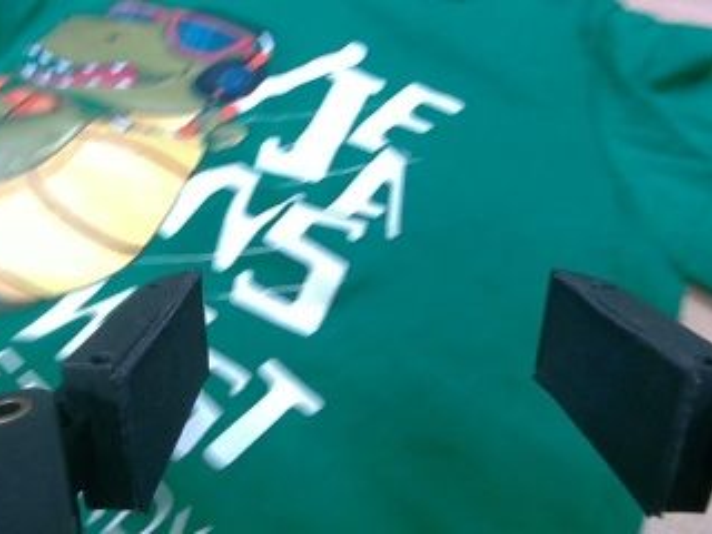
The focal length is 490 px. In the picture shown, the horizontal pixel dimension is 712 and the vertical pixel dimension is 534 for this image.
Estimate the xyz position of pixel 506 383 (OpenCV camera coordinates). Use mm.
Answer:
(44, 34, 145)

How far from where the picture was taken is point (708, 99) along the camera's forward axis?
8.77 inches

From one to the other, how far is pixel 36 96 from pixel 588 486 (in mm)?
240

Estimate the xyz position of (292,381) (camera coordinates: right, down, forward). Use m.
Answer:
(-0.019, 0.033, 0.140)

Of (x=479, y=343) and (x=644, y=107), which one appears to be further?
(x=644, y=107)

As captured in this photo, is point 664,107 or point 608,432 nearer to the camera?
point 608,432

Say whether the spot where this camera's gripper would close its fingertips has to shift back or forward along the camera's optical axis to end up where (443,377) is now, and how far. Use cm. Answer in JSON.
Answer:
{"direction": "forward", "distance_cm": 3.2}

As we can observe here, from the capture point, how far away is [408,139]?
0.640ft

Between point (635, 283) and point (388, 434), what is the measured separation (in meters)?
0.10

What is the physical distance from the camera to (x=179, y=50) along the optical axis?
0.21m

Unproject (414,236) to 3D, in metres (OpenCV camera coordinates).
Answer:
(0.020, -0.010, 0.170)

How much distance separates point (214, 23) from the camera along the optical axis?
0.742 ft

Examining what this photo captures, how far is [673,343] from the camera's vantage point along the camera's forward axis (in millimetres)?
71

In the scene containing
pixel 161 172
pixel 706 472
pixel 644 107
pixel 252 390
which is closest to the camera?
pixel 706 472

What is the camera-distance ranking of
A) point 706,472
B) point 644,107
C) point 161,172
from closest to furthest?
point 706,472 < point 161,172 < point 644,107

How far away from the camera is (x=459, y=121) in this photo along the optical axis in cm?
20.3

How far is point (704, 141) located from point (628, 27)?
0.08m

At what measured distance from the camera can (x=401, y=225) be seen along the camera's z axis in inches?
6.74

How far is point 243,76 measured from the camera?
209 mm

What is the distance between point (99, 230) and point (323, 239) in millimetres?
78

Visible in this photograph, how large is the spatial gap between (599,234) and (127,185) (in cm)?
17.0

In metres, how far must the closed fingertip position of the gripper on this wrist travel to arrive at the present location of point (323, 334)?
0.04

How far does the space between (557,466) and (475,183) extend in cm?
10.0

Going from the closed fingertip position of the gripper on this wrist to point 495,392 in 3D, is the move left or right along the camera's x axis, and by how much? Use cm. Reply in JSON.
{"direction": "right", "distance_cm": 3.8}

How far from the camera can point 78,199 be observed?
0.17 meters

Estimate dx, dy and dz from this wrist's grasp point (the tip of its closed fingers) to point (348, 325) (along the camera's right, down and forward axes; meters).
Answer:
(-0.005, 0.012, 0.039)
